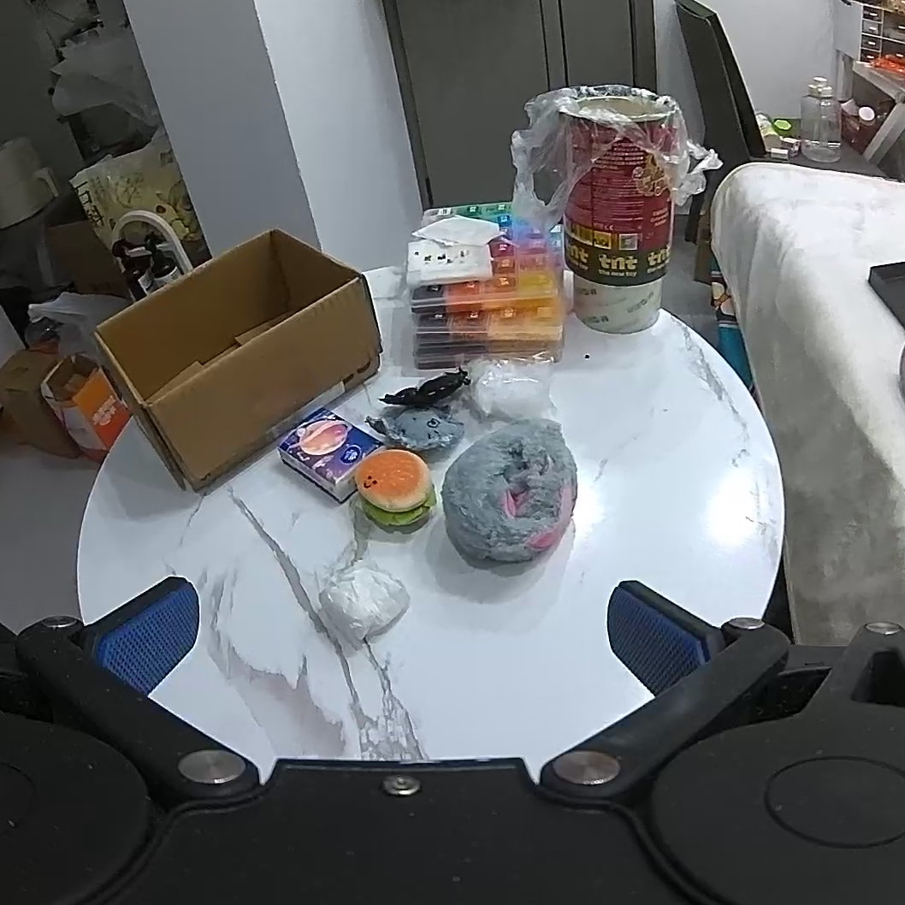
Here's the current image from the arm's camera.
To get to the burger toy in this view, which way must the cardboard box @ (x=239, y=353) slide, left or right?
=> right
Is the cardboard box @ (x=239, y=353) too big across to fit between gripper fingers set to 8.5 centimetres?
=> yes
